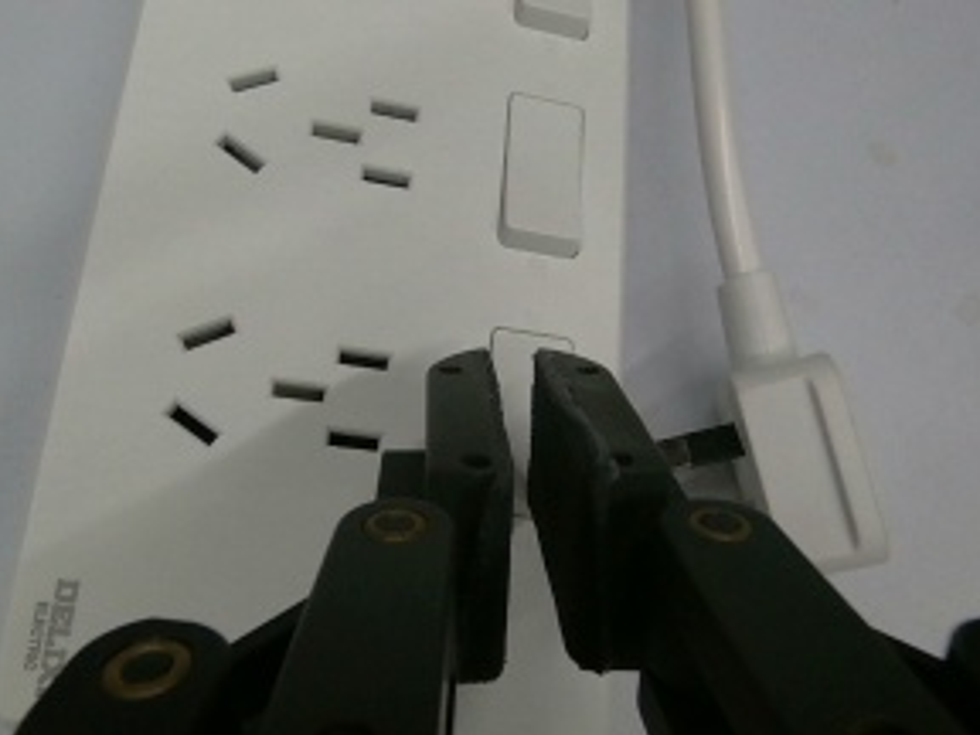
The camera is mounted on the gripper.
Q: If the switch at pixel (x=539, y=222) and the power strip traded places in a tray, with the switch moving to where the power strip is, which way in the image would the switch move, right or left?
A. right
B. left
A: B.
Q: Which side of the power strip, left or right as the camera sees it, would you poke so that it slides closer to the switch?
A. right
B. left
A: B.
